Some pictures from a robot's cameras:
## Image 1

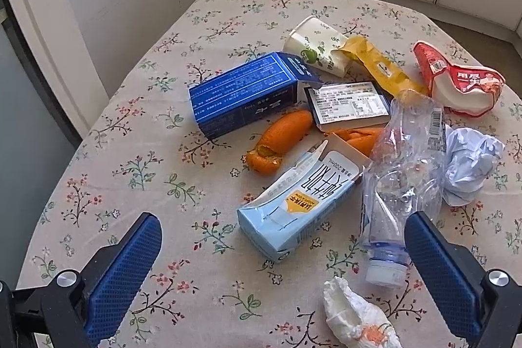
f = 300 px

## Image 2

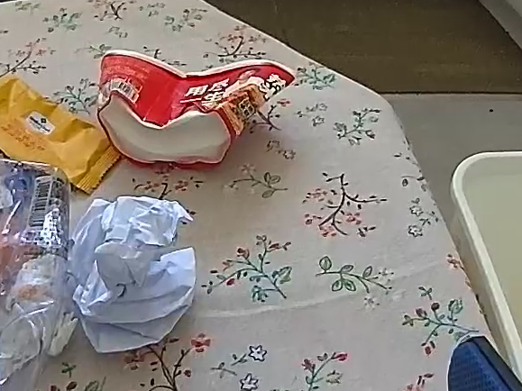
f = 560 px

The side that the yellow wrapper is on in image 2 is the left.
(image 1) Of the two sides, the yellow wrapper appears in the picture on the right.
